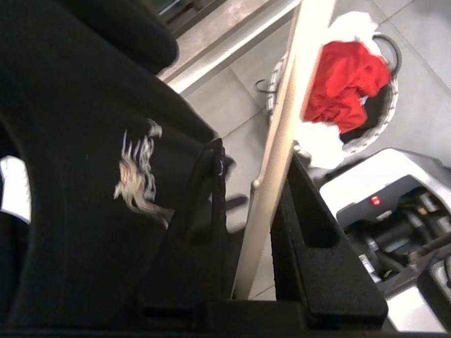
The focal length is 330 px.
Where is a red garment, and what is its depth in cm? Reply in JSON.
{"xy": [352, 73], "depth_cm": 84.1}
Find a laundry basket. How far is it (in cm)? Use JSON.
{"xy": [381, 105], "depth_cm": 93.8}
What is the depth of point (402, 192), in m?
0.971
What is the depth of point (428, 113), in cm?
118.6
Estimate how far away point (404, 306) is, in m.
0.434
